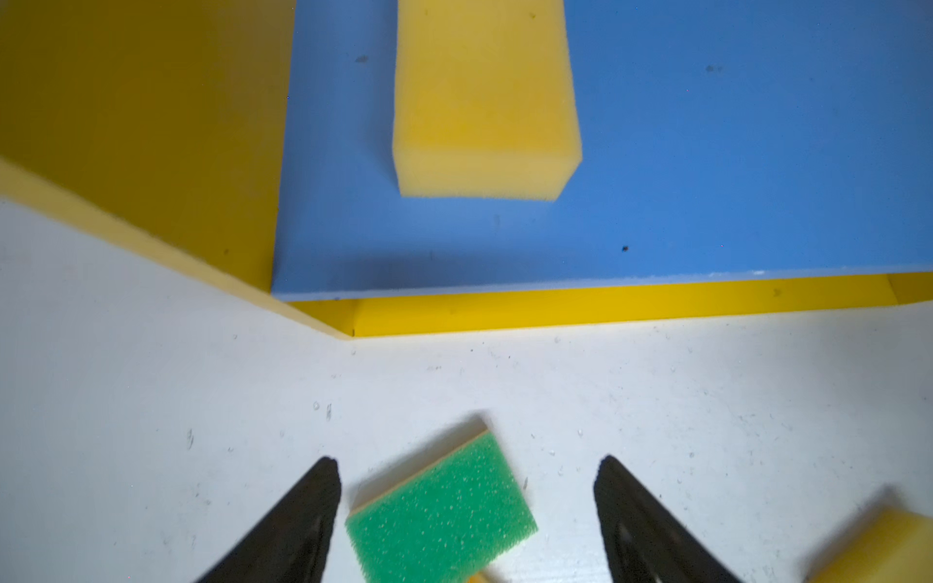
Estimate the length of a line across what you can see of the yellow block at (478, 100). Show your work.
Physical size ≈ 7.0 cm
Edges: (394, 100), (575, 100)
Apparent size = 575 - 394 = 181 px
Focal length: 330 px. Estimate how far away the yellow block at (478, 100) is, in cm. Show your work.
Distance from the camera = focal length × physical size / apparent size = 330 × 7.0 / 181 = 12.8 cm
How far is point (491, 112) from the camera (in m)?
0.12
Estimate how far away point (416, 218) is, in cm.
14.3
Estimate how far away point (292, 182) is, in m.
0.14
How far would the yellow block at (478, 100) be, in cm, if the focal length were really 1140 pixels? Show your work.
Distance from the camera = focal length × physical size / apparent size = 1140 × 7.0 / 181 = 44.1 cm
